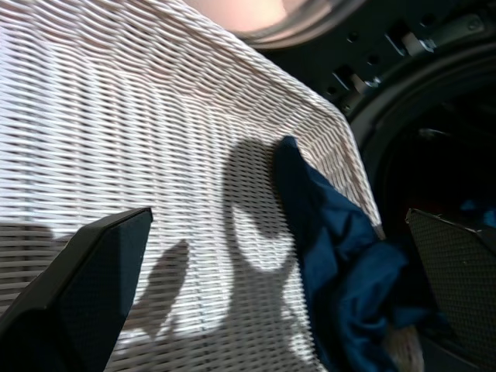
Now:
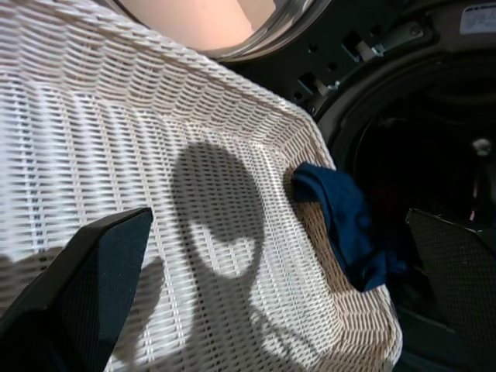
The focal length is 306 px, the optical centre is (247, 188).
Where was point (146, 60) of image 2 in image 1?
[169, 30]
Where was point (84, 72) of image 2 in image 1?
[101, 37]
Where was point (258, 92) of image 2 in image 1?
[288, 81]
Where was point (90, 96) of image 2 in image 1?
[105, 64]
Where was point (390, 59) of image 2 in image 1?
[442, 55]
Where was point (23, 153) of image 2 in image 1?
[24, 113]
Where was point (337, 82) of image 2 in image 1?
[376, 79]
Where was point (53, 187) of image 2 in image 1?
[51, 154]
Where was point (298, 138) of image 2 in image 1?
[328, 138]
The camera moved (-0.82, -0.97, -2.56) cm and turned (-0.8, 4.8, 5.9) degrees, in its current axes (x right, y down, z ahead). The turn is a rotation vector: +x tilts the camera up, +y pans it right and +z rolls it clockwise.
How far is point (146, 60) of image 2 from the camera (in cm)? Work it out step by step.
Same point in image 1: (169, 30)
Lens distortion: small
With the camera's turn undone = (169, 30) rotated by (0.8, -4.8, -5.9) degrees = (124, 31)
Shift in y = 31 - 60 = -29 px
Pixels from centre = 31 - 188 = -157 px
Depth = (focal length × move down - pixels from centre × move ahead) / shift = (306 × (-0.97) - (-157) × (-2.56)) / (-29) = (-296.82 - 401.92) / (-29) = -698.74 / (-29) = 24.1 cm
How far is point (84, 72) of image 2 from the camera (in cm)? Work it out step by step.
Same point in image 1: (101, 37)
Lens distortion: small
With the camera's turn undone = (101, 37) rotated by (0.8, -4.8, -5.9) degrees = (51, 42)
Shift in x = 51 - 84 = -33 px
Pixels from centre = 51 - 247 = -196 px
Depth = (focal length × move right - pixels from centre × move ahead) / shift = (306 × (-0.82) - (-196) × (-2.56)) / (-33) = (-250.92 - 501.76) / (-33) = -752.68 / (-33) = 22.8 cm
